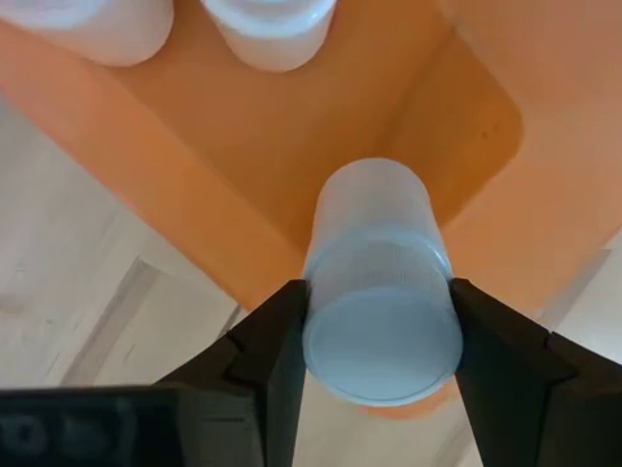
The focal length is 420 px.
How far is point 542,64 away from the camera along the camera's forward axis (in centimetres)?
16.4

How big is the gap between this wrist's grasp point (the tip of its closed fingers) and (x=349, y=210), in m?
0.026

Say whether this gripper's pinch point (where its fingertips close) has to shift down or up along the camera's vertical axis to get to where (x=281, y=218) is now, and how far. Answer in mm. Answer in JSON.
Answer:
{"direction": "up", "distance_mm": 24}

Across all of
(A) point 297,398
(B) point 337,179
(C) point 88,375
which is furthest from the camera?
(C) point 88,375

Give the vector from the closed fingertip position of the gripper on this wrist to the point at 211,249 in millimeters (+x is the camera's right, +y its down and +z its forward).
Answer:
(-58, -11, 62)

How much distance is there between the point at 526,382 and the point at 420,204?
6.5 cm

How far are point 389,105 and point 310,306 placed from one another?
10.2 cm

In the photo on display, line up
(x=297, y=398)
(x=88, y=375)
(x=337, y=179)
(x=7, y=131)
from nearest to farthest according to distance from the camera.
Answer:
(x=297, y=398), (x=337, y=179), (x=7, y=131), (x=88, y=375)

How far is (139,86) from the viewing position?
0.157m

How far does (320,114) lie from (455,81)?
56mm

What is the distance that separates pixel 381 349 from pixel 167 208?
10.9 cm

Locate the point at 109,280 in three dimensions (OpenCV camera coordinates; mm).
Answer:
(-78, 18, 170)

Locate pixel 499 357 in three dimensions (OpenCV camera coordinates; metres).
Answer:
(0.034, 0.023, 0.074)

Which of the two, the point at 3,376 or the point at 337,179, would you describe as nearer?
the point at 337,179

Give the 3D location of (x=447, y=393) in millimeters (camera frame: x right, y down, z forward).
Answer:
(64, 74, 191)

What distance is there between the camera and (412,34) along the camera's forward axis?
15.9 centimetres

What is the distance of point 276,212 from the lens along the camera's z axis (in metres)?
0.169

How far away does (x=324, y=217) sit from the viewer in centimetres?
12.0

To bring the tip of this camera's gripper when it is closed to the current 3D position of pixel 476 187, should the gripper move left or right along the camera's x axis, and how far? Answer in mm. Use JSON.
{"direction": "right", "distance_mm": 51}

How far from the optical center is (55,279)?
16.9 centimetres

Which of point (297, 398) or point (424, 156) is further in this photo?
point (424, 156)

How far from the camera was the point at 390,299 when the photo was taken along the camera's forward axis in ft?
0.279

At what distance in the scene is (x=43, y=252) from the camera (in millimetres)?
166

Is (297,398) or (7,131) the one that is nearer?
(297,398)

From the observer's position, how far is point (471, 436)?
19.6 cm

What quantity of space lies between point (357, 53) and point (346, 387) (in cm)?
12.2

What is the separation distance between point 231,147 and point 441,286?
102mm
